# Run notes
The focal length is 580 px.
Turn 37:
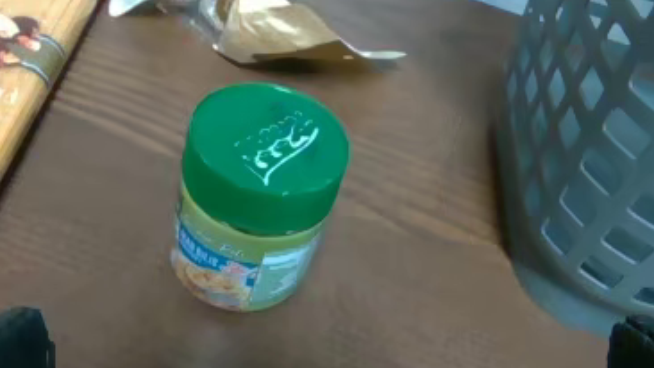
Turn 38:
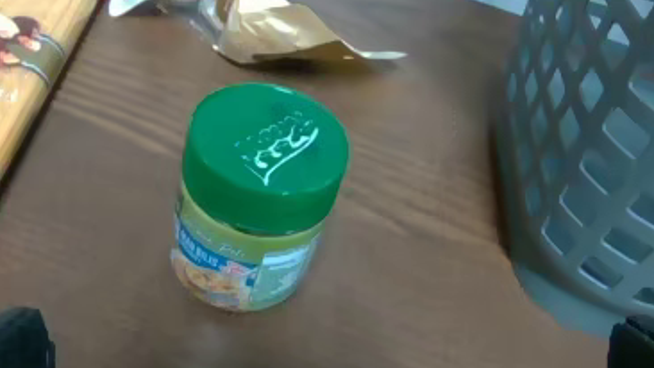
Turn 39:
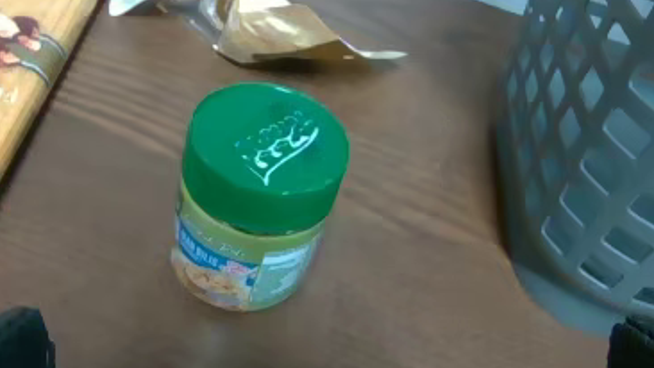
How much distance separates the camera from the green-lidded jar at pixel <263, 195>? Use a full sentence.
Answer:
The distance between the lens and the green-lidded jar at pixel <263, 195> is 211 mm.
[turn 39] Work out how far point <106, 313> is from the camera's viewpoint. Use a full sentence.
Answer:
From the look of it, point <106, 313> is 253 mm from the camera.
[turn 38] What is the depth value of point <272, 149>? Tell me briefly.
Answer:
The camera sees point <272, 149> at a depth of 225 mm.
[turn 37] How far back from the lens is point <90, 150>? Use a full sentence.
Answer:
Seen from the camera, point <90, 150> lies at a depth of 314 mm.
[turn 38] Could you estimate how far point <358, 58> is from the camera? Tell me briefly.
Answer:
The distance from the camera to point <358, 58> is 406 mm.
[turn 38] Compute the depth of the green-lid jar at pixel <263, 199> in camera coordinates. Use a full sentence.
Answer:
Relative to the camera, the green-lid jar at pixel <263, 199> sits at a depth of 212 mm.
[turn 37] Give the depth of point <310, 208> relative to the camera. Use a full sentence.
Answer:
Relative to the camera, point <310, 208> sits at a depth of 224 mm.
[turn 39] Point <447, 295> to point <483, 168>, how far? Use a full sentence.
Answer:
Measured in 3D, the distance from point <447, 295> to point <483, 168> is 118 mm.
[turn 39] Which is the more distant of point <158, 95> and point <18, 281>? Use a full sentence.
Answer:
Between point <158, 95> and point <18, 281>, the more distant from the lens is point <158, 95>.
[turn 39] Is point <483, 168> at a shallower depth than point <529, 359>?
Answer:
no
